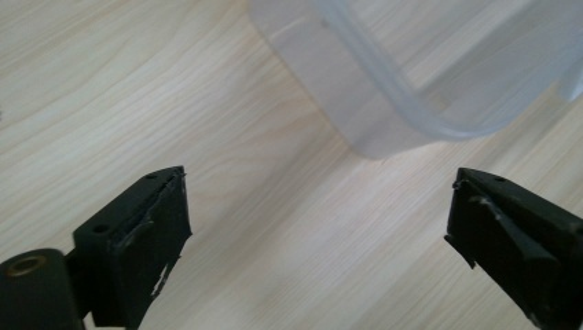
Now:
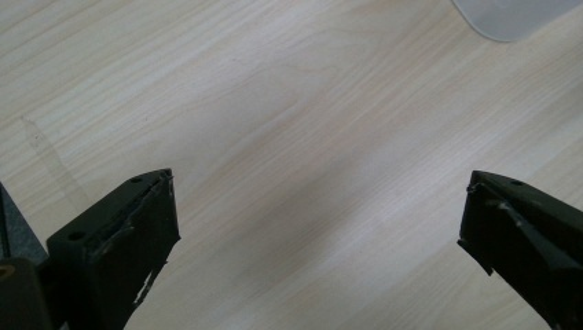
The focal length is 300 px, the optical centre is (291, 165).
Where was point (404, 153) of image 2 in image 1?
[300, 265]
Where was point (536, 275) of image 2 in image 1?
on the gripper
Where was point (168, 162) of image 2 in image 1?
hidden
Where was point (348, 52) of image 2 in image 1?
[247, 179]
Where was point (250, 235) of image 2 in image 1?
out of view
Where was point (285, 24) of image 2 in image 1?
[190, 157]
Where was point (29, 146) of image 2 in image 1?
out of view
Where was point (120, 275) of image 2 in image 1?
on the gripper
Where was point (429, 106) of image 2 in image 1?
[319, 221]
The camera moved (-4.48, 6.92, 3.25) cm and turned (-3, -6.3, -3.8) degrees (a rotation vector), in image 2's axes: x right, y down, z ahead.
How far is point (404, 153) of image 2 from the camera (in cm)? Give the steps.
Same point in image 1: (300, 265)
Lens distortion: small
Corrected for the turn = (300, 265) rotated by (3, 6.3, 3.8) degrees = (327, 250)
Shift in y = 250 - 153 = 97 px
Pixels from centre = 250 - 165 = 85 px
Depth = (focal length * move down - pixels from centre * move ahead) / shift = (300 * 6.92 - 85 * 3.25) / 97 = (2076 - 276.25) / 97 = 1799.75 / 97 = 18.6 cm
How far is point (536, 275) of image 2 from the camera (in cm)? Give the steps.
Same point in image 1: it moves with the camera, so can't triangulate
Depth by eye: about 6.4 cm
